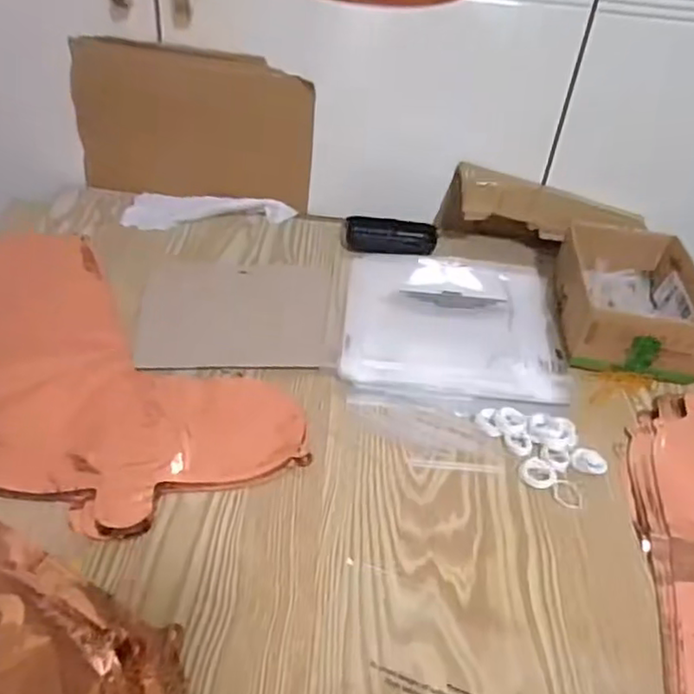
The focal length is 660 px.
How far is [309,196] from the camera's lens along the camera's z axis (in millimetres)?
836

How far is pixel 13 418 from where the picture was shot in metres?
0.538

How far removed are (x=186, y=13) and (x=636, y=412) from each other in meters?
0.618

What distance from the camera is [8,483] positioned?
1.603ft

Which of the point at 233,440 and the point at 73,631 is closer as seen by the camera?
the point at 73,631

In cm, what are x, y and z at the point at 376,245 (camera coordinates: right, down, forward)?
(3.6, -12.2, 78.9)

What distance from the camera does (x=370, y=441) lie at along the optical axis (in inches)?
21.80

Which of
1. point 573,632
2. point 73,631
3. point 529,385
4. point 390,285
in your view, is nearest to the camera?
point 73,631

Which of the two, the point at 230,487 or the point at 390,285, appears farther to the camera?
the point at 390,285

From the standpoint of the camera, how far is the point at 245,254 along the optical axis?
763 millimetres

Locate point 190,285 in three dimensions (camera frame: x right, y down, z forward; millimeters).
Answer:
(-167, -65, 704)

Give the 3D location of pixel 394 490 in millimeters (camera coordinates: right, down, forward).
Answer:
(37, 112, 518)

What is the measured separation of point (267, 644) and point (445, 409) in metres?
0.264

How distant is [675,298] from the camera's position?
0.688 m

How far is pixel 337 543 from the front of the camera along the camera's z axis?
47.8 centimetres

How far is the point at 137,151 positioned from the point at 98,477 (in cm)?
47.3

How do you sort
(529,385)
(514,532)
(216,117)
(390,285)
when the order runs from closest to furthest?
1. (514,532)
2. (529,385)
3. (390,285)
4. (216,117)

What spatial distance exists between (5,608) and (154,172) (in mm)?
570

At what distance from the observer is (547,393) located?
61.8 cm

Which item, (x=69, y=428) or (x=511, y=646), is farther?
(x=69, y=428)

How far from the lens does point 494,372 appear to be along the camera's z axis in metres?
0.635

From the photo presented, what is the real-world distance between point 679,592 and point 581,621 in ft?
0.276

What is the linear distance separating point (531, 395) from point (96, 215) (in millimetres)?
546
